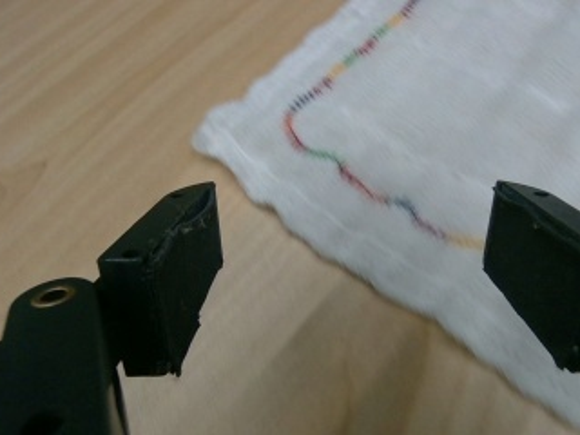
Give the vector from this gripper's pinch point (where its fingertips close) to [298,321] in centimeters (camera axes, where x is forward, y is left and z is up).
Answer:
(2.6, 1.2, -4.0)

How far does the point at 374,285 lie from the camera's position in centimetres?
13.3

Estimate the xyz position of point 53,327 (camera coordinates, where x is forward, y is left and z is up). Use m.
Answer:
(0.064, 0.036, -0.017)

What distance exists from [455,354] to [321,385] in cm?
4.3

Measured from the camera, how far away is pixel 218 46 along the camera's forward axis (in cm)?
20.4

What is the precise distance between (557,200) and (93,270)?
15.6 centimetres

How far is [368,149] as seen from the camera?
15.8 cm

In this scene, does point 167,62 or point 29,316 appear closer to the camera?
point 29,316

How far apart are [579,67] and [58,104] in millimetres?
243

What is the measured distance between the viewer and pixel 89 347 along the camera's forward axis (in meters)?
0.059

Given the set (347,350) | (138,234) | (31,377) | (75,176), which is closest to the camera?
(31,377)

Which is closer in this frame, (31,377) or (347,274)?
(31,377)

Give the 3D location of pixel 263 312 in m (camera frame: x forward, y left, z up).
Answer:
(0.137, 0.009, -0.033)

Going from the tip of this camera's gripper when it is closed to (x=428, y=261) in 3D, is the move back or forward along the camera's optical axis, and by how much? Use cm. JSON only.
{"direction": "forward", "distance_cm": 2.6}

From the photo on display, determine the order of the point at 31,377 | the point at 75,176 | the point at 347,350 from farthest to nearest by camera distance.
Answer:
the point at 75,176 > the point at 347,350 > the point at 31,377

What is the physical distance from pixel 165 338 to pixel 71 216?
0.121m

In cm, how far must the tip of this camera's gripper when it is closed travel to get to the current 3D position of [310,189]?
4.9

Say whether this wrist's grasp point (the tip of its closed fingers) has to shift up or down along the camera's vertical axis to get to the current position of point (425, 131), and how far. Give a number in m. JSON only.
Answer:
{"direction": "up", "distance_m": 0.031}

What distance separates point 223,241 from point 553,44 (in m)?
0.167

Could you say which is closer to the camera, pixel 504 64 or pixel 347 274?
pixel 347 274

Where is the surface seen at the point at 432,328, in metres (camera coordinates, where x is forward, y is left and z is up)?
(0.123, -0.046, -0.036)

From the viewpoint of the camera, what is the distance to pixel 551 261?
0.244 feet

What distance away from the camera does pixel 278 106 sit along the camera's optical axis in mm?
178

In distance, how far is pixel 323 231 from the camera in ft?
0.479

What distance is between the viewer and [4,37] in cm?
24.2

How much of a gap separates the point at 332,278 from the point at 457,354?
4.7 cm

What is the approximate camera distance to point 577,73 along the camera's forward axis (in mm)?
154
